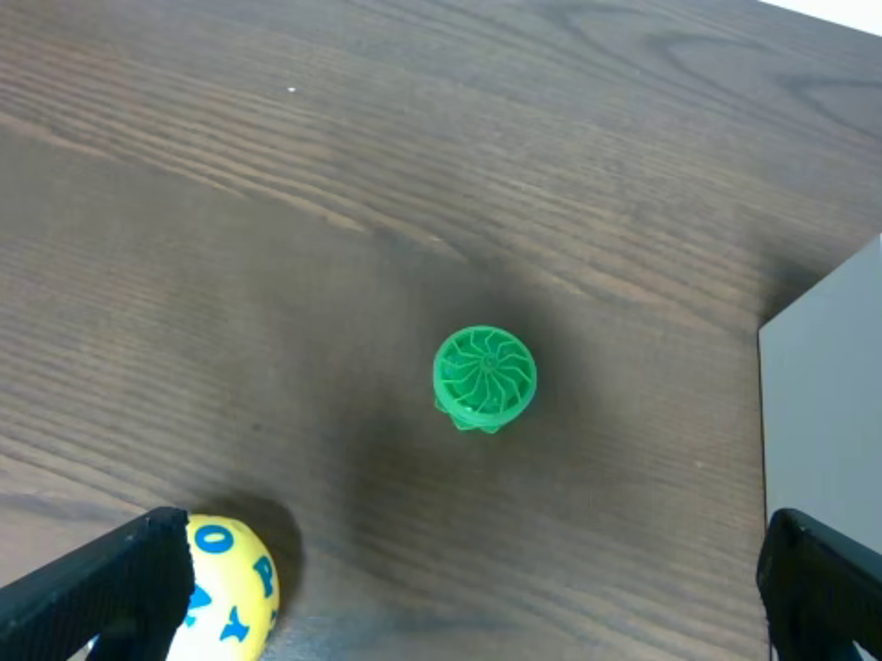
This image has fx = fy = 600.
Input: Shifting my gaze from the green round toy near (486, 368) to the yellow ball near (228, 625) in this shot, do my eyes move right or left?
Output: Left
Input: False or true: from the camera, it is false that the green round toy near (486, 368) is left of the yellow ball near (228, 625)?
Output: True
